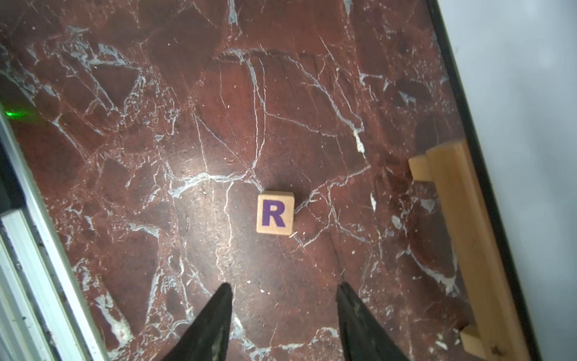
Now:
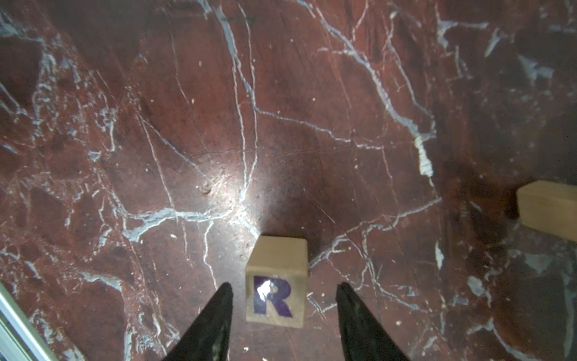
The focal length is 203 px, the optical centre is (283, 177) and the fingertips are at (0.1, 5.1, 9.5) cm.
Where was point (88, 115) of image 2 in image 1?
[160, 112]
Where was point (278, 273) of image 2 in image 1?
[277, 198]
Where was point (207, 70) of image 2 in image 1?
[238, 90]
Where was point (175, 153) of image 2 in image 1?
[213, 137]
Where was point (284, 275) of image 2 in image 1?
[281, 198]
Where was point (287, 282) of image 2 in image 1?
[282, 203]
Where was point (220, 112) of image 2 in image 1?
[244, 113]
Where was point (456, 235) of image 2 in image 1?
[381, 188]
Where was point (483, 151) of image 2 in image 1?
[389, 138]
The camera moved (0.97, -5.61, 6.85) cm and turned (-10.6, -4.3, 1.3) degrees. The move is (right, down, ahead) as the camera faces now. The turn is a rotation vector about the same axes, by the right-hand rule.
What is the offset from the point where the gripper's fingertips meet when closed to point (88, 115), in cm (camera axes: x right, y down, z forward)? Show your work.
Same point in image 1: (160, 112)
Lens distortion: small
Without the rotation = (160, 112) rotated by (10.6, 4.3, -1.3) degrees = (170, 74)
Shift in x = 170 − 88 = 82 px
Pixels from centre = 170 − 283 = -113 px
Depth = (focal length × move right − pixels from centre × move ahead) ÷ shift = (203 × 0.97 − (-113) × 6.85) ÷ 82 = (196.91 − (-774.05)) ÷ 82 = 970.96 ÷ 82 = 11.8 cm
Right of the camera ≈ -11.4 cm
Down from the camera ≈ -3.4 cm
From the fingertips = (right, down, depth) − fingertips = (-11.4, -3.4, 11.8) − (0.1, 5.1, 9.5) = (-11.5, -8.5, 2.3) cm
Would the fingertips close on that exact spot? no
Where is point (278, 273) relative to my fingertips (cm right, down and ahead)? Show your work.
Same point in image 1: (277, 198)
Lens distortion: small
Without the rotation = (277, 198) rotated by (10.6, 4.3, -1.3) degrees = (292, 160)
Shift in y = 160 − 273 = -113 px
Pixels from centre = 160 − 177 = -17 px
Depth = (focal length × move down − pixels from centre × move ahead) ÷ shift = (203 × (-5.61) − (-17) × 6.85) ÷ (-113) = (-1138.83 − (-116.45)) ÷ (-113) = -1022.38 ÷ (-113) = 9.0 cm
Right of the camera ≈ -0.3 cm
Down from the camera ≈ 4.0 cm
From the fingertips = (right, down, depth) − fingertips = (-0.3, 4.0, 9.0) − (0.1, 5.1, 9.5) = (-0.4, -1.1, -0.5) cm
Would the fingertips close on that exact spot? maybe
